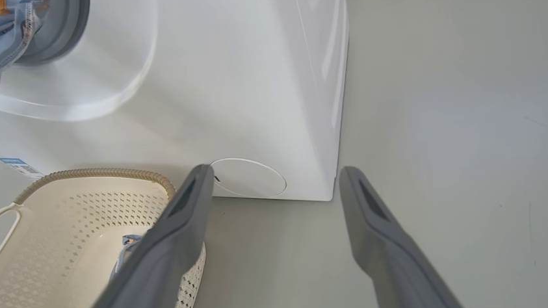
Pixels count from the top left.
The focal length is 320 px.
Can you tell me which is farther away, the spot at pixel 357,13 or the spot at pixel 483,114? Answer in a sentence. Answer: When the spot at pixel 357,13 and the spot at pixel 483,114 are compared by camera distance, the farther is the spot at pixel 357,13.
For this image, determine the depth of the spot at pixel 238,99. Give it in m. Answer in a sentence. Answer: From the lens, the spot at pixel 238,99 is about 0.302 m away.
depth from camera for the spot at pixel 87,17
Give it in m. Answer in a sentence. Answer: The image puts the spot at pixel 87,17 at a depth of 0.278 m.
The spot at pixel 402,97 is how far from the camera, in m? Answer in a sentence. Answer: In camera coordinates, the spot at pixel 402,97 has a depth of 0.542 m.
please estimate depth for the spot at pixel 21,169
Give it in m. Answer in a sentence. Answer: The estimated depth of the spot at pixel 21,169 from the camera is 0.573 m.
